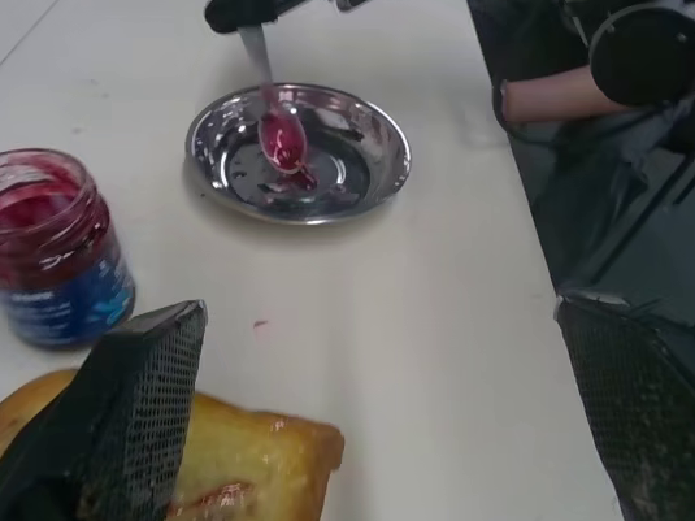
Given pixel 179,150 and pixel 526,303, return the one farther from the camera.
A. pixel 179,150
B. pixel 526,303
A. pixel 179,150
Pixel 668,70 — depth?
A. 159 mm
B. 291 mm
B. 291 mm
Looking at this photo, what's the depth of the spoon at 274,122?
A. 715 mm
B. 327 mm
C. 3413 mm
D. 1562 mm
B. 327 mm
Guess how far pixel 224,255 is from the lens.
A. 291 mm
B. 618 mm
A. 291 mm
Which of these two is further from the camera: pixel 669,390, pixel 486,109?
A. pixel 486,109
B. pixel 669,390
A. pixel 486,109
